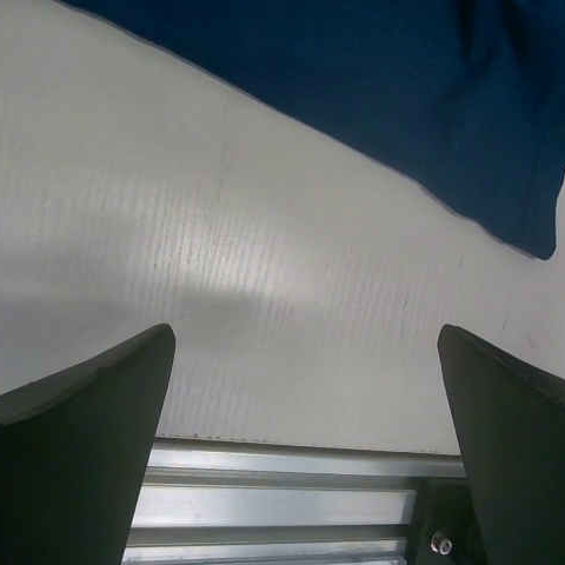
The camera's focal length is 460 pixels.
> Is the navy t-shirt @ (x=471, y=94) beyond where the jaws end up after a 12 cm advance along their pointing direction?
Yep
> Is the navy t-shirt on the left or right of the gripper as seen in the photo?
Right
